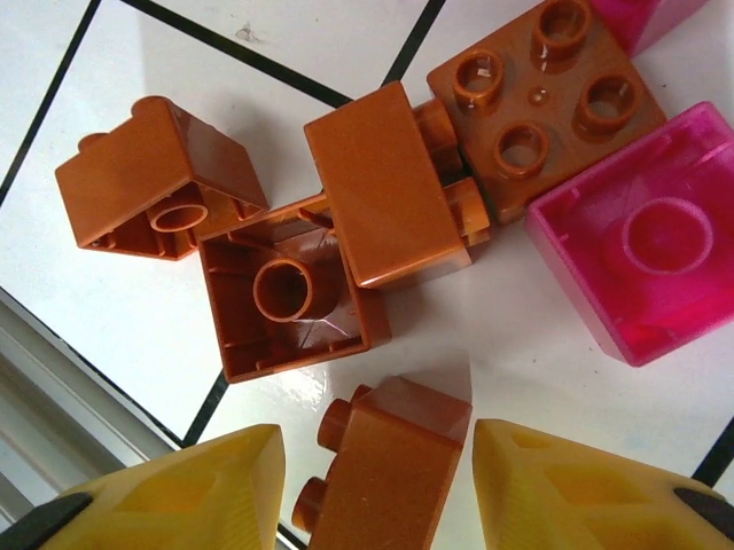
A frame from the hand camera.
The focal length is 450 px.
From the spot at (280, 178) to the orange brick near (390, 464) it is 8 cm.
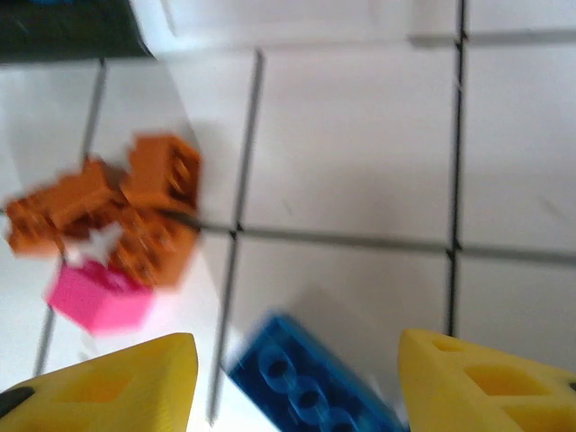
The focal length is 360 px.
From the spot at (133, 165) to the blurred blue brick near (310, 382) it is 12 cm.
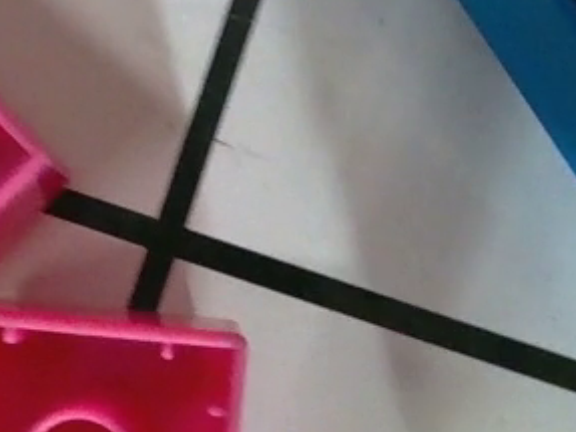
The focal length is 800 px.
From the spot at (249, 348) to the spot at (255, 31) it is 4 cm.
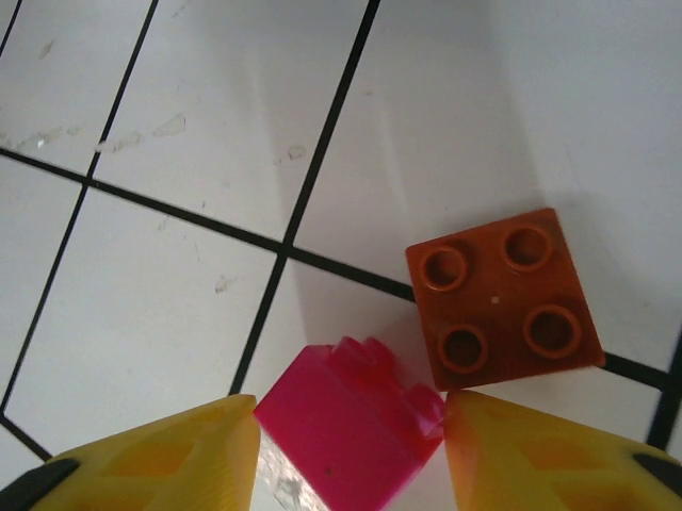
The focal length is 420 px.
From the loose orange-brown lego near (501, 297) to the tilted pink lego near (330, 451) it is 5 cm.
